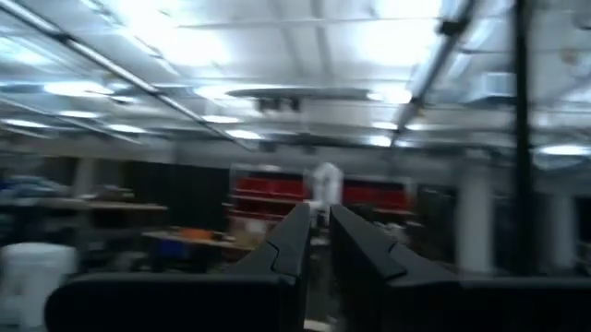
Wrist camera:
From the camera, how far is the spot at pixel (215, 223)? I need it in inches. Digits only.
189.5
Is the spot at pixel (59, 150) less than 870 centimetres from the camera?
Yes.
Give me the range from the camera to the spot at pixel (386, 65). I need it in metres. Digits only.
3.343
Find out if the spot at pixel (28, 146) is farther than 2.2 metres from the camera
Yes.
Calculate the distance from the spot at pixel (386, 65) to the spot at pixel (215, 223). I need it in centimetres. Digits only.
342.0
